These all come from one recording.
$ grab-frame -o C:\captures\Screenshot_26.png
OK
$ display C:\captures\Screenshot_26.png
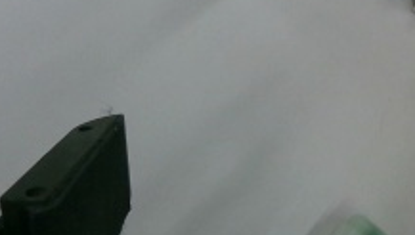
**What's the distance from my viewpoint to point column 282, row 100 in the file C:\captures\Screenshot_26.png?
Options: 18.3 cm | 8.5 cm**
18.3 cm

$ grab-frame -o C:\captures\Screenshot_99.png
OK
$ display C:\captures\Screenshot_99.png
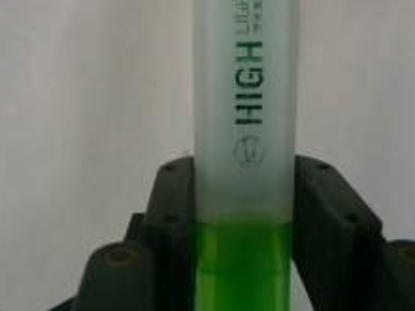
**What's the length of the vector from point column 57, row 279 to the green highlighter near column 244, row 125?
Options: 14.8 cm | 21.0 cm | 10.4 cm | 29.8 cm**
10.4 cm

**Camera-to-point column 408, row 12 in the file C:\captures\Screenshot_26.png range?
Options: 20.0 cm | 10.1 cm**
20.0 cm

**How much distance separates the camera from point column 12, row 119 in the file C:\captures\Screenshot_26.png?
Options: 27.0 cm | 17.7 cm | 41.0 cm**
17.7 cm

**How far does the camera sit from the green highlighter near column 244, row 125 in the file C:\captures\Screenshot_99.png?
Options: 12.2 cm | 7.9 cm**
7.9 cm

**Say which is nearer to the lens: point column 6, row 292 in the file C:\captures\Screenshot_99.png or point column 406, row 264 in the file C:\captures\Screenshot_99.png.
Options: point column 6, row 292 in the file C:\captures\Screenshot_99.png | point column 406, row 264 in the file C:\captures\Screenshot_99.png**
point column 406, row 264 in the file C:\captures\Screenshot_99.png

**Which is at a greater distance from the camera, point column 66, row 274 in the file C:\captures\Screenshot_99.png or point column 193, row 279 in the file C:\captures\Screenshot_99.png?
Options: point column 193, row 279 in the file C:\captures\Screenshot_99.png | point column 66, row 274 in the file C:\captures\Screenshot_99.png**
point column 66, row 274 in the file C:\captures\Screenshot_99.png

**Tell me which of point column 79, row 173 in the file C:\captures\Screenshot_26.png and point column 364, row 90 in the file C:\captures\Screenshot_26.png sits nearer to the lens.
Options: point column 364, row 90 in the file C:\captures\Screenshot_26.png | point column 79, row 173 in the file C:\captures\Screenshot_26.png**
point column 79, row 173 in the file C:\captures\Screenshot_26.png

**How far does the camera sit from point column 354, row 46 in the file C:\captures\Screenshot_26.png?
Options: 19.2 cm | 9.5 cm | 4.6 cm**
19.2 cm

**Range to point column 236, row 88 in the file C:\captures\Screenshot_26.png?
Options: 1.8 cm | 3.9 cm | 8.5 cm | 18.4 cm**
18.4 cm

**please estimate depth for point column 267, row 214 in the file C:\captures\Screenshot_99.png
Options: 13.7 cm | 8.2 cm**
8.2 cm

